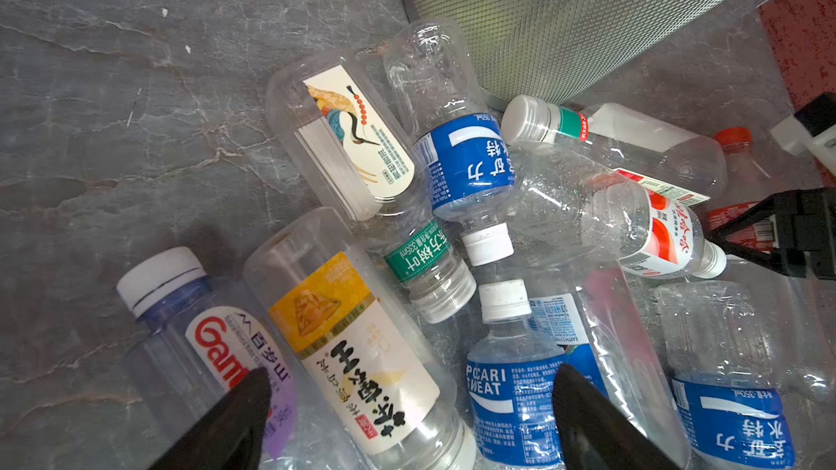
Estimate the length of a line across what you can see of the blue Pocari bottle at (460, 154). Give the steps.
Actual span ≈ 16.0 cm
Opposite edges: (415, 22), (497, 259)
Span in pixels = √((497 − 415)² + (259 − 22)²) = 251 px
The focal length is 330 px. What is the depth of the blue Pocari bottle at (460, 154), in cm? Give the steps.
Distance = focal length × actual span / span in pixels = 330 × 16.0 / 251 = 21.0 cm
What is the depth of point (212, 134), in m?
0.213
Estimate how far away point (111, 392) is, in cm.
16.3
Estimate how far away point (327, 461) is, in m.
0.187
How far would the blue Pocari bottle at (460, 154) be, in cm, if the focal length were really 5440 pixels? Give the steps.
Distance = focal length × actual span / span in pixels = 5440 × 16.0 / 251 = 346.8 cm
